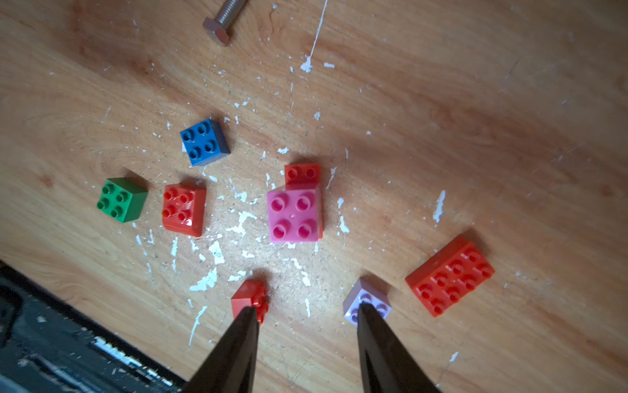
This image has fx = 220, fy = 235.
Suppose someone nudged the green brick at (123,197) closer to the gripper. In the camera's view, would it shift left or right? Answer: right
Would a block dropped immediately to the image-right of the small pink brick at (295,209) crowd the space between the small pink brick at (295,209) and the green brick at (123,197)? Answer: no
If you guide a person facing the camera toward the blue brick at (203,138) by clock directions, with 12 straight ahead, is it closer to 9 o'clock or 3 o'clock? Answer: 3 o'clock
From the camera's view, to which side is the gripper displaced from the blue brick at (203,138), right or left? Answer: right
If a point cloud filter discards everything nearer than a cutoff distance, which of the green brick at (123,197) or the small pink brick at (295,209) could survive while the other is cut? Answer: the green brick
